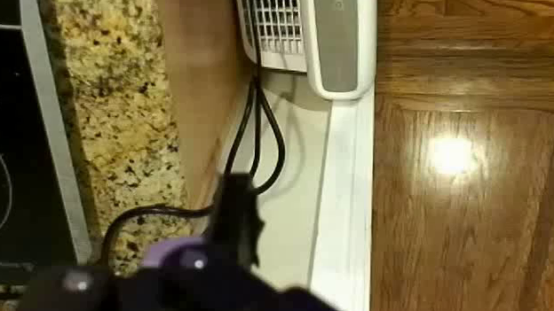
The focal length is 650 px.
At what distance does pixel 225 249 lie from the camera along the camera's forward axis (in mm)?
125

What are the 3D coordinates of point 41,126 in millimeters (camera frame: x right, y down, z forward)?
(-199, -25, 562)

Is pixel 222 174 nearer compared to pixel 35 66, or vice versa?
pixel 35 66

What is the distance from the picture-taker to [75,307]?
0.10m

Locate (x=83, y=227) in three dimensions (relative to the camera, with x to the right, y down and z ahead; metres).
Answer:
(-0.189, 0.071, 0.652)

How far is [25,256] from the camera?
0.66 metres

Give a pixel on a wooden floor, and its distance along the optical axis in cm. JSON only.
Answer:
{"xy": [494, 39], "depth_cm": 151.8}

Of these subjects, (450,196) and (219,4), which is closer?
(219,4)

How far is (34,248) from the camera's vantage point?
25.58 inches

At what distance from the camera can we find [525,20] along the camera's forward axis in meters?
1.48

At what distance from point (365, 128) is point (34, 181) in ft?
2.02

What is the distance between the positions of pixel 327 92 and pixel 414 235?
90.7cm

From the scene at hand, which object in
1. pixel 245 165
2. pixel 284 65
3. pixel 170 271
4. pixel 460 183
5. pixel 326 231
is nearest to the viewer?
pixel 170 271

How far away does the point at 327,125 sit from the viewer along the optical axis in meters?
1.10

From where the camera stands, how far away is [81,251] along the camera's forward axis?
2.173 feet

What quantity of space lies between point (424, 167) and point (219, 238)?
1.68 meters

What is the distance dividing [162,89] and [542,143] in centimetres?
132.9

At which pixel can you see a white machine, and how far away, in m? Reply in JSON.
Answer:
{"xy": [338, 49], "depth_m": 1.073}

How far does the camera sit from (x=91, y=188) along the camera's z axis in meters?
0.68
